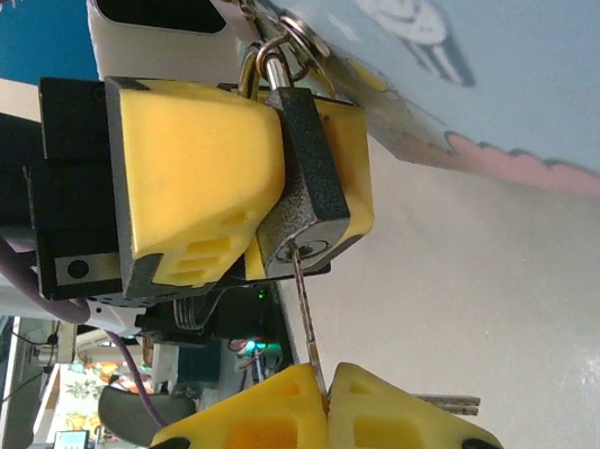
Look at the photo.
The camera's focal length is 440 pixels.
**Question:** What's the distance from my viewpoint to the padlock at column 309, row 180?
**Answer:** approx. 7.4 centimeters

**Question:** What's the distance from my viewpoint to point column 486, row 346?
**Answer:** approx. 18.2 centimeters

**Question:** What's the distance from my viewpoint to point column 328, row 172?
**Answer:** approx. 7.6 centimeters

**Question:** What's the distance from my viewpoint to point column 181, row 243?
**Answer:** approx. 8.5 centimeters

